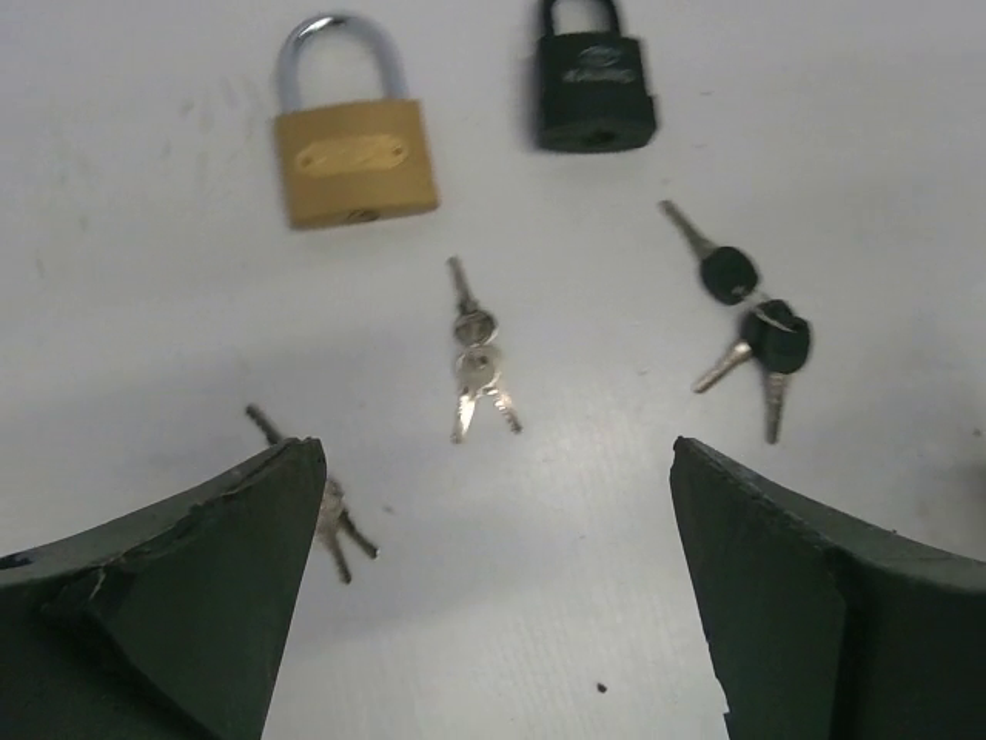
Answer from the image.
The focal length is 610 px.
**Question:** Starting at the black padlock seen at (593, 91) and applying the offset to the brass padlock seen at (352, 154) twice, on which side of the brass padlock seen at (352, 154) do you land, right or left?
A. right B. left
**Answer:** B. left

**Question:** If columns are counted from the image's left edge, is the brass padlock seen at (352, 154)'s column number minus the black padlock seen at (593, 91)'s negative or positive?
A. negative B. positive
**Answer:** A. negative

